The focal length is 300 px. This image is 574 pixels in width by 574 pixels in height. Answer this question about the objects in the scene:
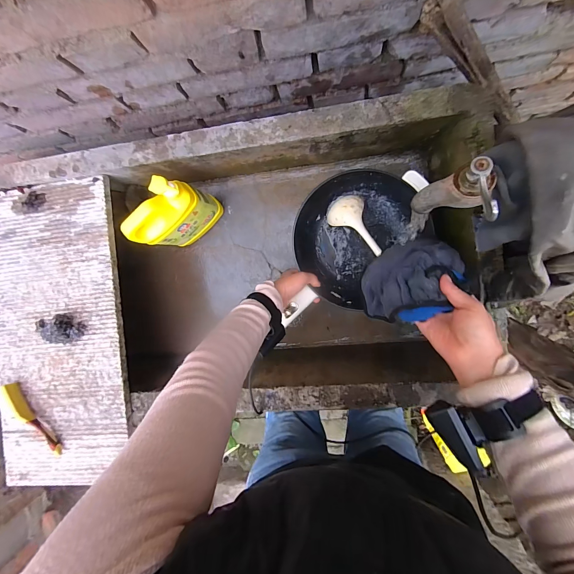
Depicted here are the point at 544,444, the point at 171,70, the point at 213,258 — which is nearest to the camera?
the point at 544,444

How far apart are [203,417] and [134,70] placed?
537 millimetres

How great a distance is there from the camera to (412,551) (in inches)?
8.08

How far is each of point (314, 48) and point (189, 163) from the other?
0.992ft

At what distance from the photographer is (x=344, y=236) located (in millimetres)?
655

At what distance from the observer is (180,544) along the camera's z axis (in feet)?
0.60

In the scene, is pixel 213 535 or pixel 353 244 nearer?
pixel 213 535

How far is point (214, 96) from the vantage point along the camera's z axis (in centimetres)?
56.5

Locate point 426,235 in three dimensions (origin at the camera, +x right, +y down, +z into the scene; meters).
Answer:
(0.272, -0.104, 0.566)

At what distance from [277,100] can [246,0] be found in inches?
9.91

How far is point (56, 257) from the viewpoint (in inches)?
23.94

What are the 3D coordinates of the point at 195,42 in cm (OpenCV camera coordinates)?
(-13.5, -36.5, 41.7)

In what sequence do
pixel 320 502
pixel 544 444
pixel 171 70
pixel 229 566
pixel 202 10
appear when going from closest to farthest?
1. pixel 229 566
2. pixel 320 502
3. pixel 544 444
4. pixel 202 10
5. pixel 171 70

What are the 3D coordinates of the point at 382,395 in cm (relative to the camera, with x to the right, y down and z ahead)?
(16.9, 18.5, 53.8)

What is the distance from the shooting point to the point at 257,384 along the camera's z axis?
1.933 ft

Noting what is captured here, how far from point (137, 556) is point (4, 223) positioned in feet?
2.39

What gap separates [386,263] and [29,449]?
2.598 ft

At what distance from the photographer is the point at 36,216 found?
1.990 feet

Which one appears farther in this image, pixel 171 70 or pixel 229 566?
pixel 171 70

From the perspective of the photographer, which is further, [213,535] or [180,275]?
[180,275]

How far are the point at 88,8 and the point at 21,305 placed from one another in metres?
0.55

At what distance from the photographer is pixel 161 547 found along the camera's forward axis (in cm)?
17.6

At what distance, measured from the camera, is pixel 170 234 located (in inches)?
24.81
